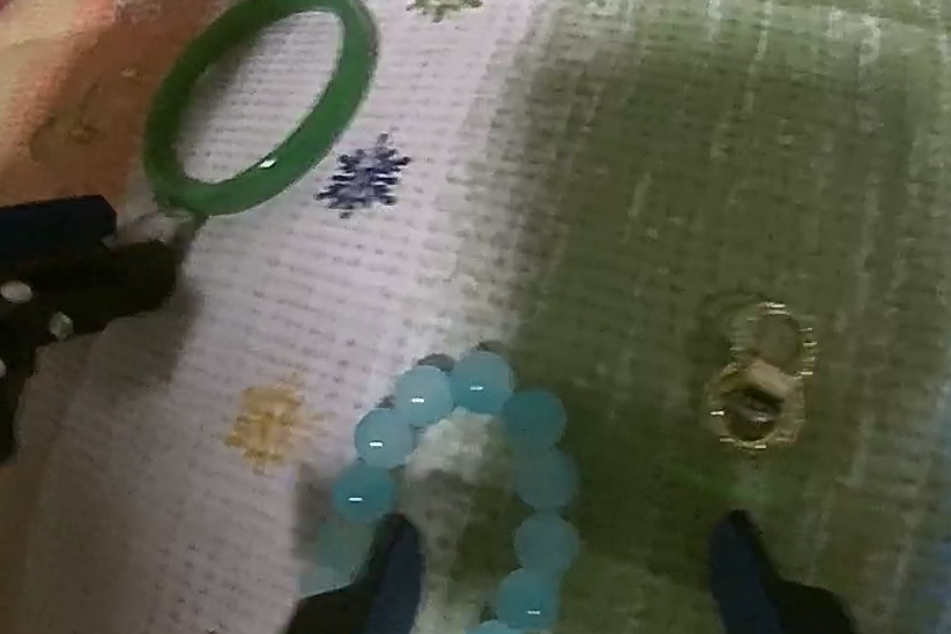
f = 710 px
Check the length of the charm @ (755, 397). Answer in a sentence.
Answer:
The length of the charm @ (755, 397) is about 2.7 cm.
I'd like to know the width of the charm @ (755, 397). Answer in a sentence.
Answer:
The width across the charm @ (755, 397) works out to 1.5 cm.
